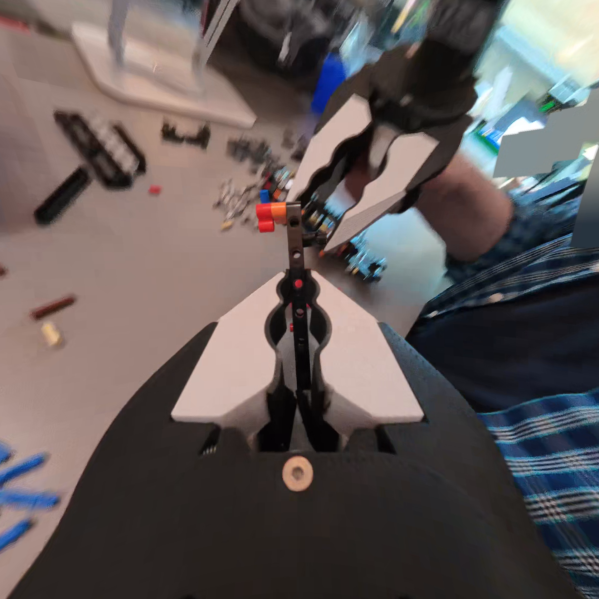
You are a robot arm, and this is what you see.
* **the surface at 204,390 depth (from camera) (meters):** 0.07
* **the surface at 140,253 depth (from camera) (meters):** 0.22
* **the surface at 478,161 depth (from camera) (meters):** 1.96
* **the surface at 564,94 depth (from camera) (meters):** 3.89
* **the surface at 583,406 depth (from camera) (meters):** 0.15
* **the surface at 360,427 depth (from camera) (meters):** 0.06
